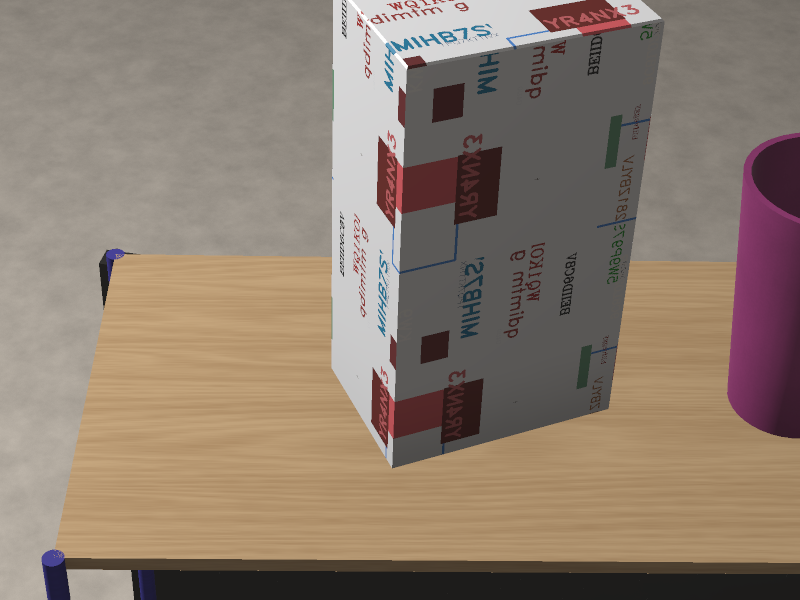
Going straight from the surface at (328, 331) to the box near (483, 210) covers 0.15 m.
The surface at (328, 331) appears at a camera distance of 0.70 m.
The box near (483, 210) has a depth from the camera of 0.57 m.
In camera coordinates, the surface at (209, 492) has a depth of 0.62 m.
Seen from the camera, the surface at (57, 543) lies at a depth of 0.60 m.
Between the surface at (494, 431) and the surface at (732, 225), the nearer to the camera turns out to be the surface at (494, 431).
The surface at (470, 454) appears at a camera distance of 0.64 m.
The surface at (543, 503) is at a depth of 0.62 m.
